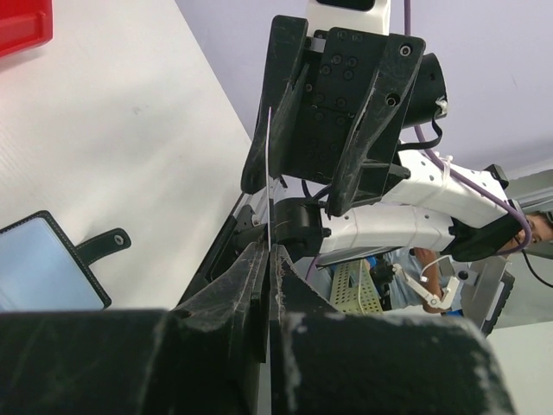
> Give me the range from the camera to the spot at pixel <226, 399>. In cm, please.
6.4 cm
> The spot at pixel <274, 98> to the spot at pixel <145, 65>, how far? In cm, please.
37.3 cm
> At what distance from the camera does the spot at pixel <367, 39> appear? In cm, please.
20.2 cm
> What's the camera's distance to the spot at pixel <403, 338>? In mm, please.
32 mm
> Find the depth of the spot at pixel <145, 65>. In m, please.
0.473 m
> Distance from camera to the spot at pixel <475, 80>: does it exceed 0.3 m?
Yes
